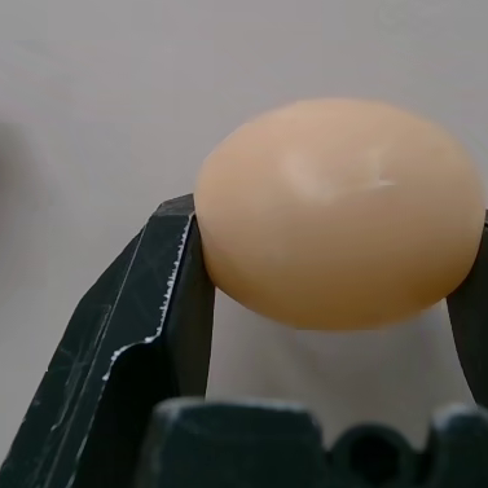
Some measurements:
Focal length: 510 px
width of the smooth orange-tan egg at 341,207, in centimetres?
4.4
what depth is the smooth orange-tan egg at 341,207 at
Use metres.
0.071
